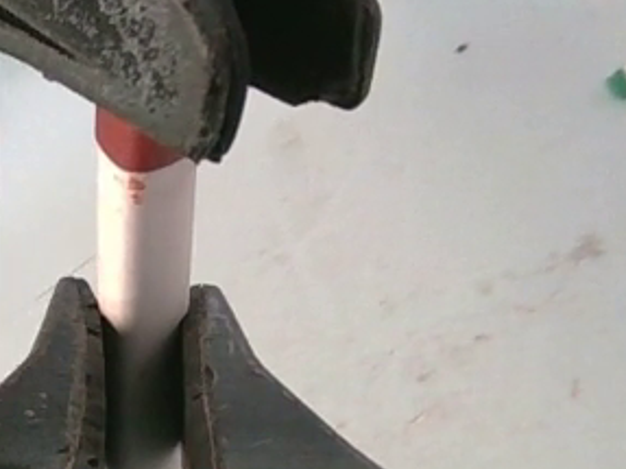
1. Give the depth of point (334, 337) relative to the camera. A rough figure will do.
39 cm
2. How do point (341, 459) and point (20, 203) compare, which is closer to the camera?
Point (341, 459)
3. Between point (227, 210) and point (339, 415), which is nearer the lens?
Point (339, 415)
